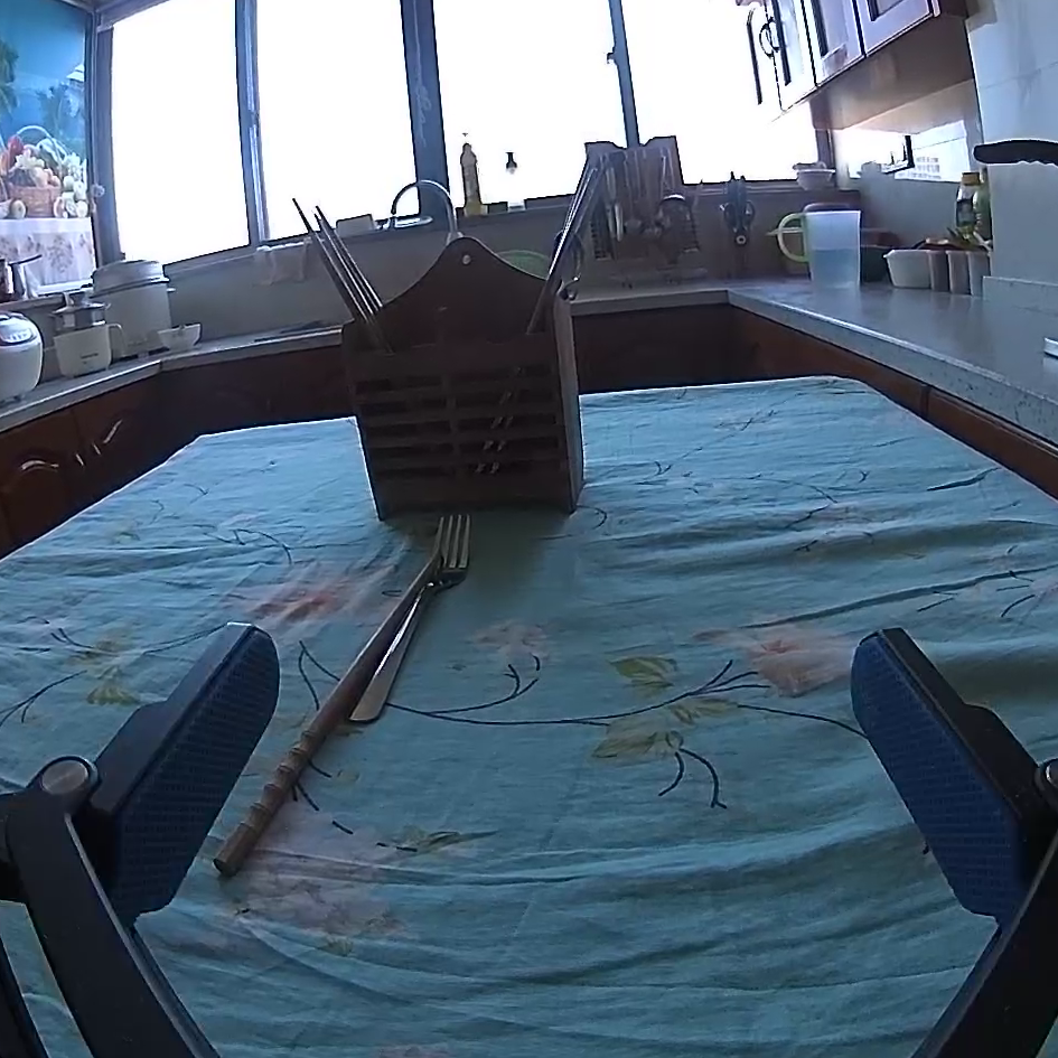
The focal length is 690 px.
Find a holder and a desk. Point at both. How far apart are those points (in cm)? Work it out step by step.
Holder: at (469, 400), depth ≈ 44.4 cm
Desk: at (769, 780), depth ≈ 19.1 cm
Difference across the image ≈ 18.0 cm
Depth difference = 44.4 − 19.1 = 25.3 cm
Total distance = √(difference across the image² + depth difference²) = √(18.0² + 25.3²) = 31.0 cm
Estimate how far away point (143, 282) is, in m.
1.798
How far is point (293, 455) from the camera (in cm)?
66.0
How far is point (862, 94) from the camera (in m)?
1.438
